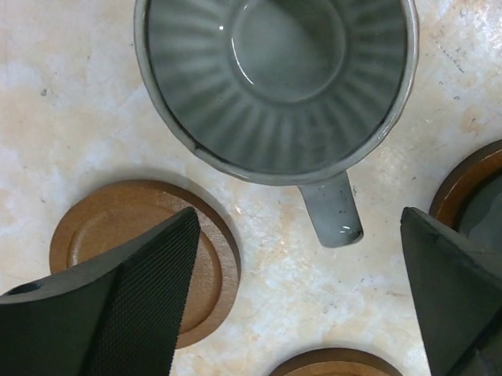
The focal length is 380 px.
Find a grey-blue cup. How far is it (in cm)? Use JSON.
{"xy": [275, 35], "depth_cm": 18.6}
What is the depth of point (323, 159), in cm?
13.3
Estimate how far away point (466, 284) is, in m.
0.093
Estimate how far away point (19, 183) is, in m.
0.219
